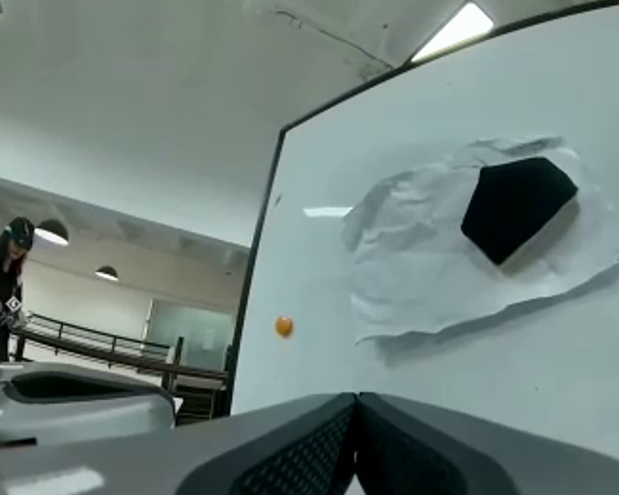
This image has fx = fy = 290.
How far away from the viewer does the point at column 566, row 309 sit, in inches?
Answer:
About 7.3 inches.
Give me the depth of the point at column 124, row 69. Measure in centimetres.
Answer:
About 247.7 centimetres.
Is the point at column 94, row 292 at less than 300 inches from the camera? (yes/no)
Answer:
Yes.
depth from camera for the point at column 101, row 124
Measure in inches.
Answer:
About 111.2 inches.
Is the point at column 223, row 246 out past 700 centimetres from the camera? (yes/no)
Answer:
No.
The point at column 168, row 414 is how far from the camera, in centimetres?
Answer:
About 14.2 centimetres.
